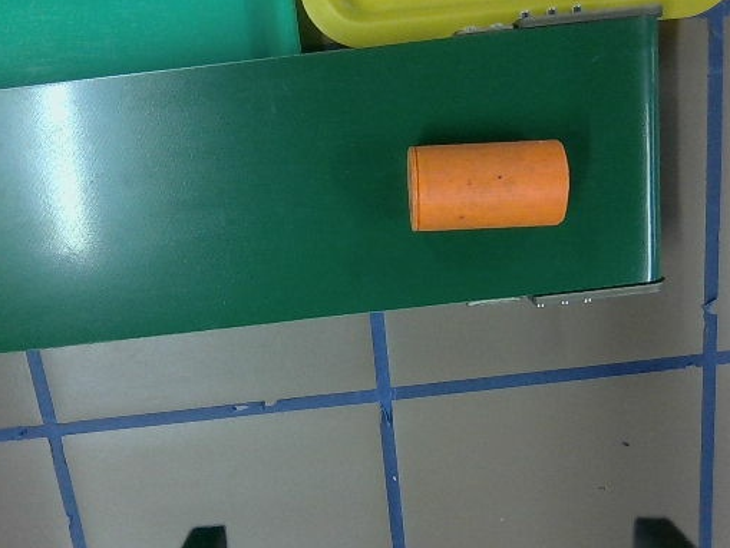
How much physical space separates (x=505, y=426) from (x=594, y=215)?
182 mm

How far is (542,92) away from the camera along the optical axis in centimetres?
37.3

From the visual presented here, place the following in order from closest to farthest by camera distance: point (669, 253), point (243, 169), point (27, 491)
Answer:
point (243, 169), point (669, 253), point (27, 491)

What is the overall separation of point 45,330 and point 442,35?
11.68 inches

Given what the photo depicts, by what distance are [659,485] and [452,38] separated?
0.366 meters

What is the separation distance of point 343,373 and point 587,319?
179mm

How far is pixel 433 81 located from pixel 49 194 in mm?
226

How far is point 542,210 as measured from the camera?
35.4 centimetres

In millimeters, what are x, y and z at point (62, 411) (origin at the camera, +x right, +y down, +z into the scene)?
(-220, 100, 487)

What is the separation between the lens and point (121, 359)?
479mm

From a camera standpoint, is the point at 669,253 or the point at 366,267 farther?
the point at 669,253

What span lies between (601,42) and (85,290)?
32.4 centimetres

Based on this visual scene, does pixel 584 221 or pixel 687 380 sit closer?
pixel 584 221

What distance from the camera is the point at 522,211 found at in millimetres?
354

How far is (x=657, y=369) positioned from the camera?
48.1cm

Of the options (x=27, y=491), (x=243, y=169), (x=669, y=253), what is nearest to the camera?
(x=243, y=169)

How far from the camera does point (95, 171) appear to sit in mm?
381

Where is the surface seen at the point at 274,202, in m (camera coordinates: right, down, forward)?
(-0.052, -0.041, 0.384)

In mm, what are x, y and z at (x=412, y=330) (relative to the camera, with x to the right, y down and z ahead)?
(34, 40, 474)

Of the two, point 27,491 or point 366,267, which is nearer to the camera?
point 366,267

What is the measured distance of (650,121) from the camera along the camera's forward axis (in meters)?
0.375

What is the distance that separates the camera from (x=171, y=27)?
430 millimetres

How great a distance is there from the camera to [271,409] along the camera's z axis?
487 millimetres
